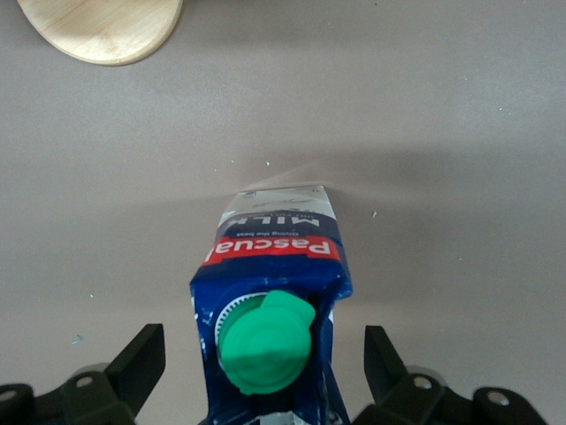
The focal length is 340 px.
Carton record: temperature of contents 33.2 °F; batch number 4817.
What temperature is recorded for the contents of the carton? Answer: 33.2 °F
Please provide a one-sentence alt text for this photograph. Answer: A milk carton with a green screw cap stands between two black gripper fingers on a grey surface, with part of a round wooden object at the top left.
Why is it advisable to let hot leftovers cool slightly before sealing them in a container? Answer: Allowing steam to escape first reduces condensation inside the container.
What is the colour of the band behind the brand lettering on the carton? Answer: Red
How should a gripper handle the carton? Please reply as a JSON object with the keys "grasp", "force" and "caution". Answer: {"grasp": "close on opposite sides of the carton body", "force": "gentle but secure", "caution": "keep it upright and avoid crushing the sides"}
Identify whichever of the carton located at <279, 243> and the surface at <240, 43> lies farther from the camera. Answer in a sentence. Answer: The surface at <240, 43> is further away.
